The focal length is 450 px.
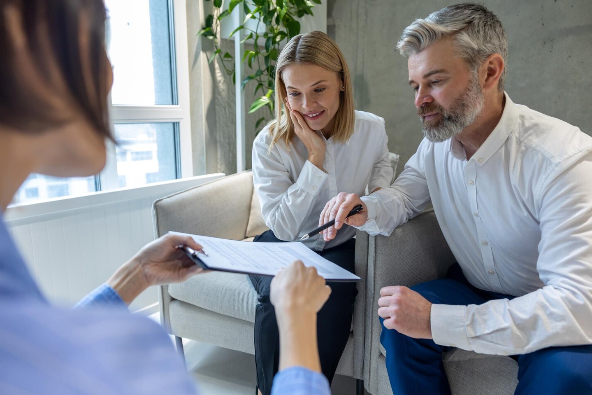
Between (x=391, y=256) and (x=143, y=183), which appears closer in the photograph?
(x=391, y=256)

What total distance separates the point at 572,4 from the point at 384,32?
1.01 m

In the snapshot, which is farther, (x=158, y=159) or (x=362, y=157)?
(x=158, y=159)

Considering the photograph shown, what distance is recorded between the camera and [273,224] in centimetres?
154

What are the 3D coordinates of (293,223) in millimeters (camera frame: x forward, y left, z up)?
(1514, 8, -89)

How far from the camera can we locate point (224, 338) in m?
1.62

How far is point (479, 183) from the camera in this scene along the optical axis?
4.04 feet

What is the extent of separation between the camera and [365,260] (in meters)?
1.38

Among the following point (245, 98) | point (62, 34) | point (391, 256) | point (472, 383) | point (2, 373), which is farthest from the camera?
point (245, 98)

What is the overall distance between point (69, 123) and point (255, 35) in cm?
220

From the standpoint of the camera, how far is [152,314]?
7.61ft

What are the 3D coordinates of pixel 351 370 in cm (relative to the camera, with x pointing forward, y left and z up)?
(145, -18, -56)

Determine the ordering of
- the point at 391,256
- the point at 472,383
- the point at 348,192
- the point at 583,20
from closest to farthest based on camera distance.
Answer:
the point at 472,383
the point at 391,256
the point at 348,192
the point at 583,20

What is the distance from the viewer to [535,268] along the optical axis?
1.19 meters

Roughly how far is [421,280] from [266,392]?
22.8 inches

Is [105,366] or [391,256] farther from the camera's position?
[391,256]

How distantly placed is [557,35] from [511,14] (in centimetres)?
26

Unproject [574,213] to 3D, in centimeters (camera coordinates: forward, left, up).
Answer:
(99, -62, -4)

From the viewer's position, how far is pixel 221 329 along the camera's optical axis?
1.62 metres

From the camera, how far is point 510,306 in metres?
0.99

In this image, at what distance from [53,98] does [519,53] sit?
2550 millimetres

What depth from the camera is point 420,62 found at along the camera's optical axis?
122 cm

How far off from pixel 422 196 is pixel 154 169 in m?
1.49
